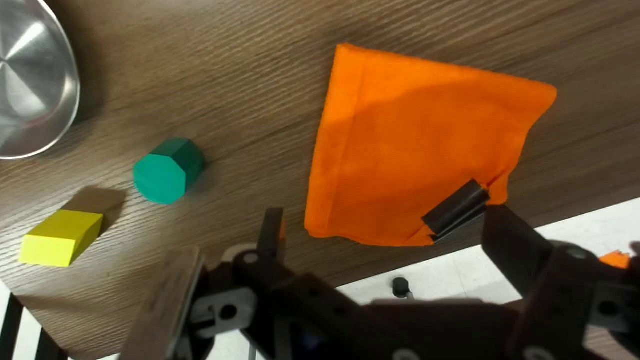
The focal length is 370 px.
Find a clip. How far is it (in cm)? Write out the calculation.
Pixel: (457, 207)
Endpoints: (431, 230), (485, 189)
Size in pixels = √((485 - 431)² + (230 - 189)²) = 68 px
True size ≈ 5.6 cm
Depth = focal length × true size / size in pixels = 370 × 5.6 / 68 = 30.5 cm
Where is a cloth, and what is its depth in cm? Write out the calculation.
Pixel: (415, 150)
Endpoints: (316, 138), (510, 174)
Size in pixels = √((510 - 316)² + (174 - 138)²) = 197 px
True size ≈ 16.3 cm
Depth = focal length × true size / size in pixels = 370 × 16.3 / 197 = 30.6 cm
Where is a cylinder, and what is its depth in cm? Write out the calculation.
Pixel: (165, 175)
Endpoints: (141, 195), (197, 147)
Size in pixels = √((197 - 141)² + (195 - 147)²) = 74 px
True size ≈ 5.7 cm
Depth = focal length × true size / size in pixels = 370 × 5.7 / 74 = 28.5 cm
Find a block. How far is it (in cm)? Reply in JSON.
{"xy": [60, 238], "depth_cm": 28.2}
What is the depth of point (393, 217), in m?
0.320
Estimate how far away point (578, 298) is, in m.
0.089
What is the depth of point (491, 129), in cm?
28.7
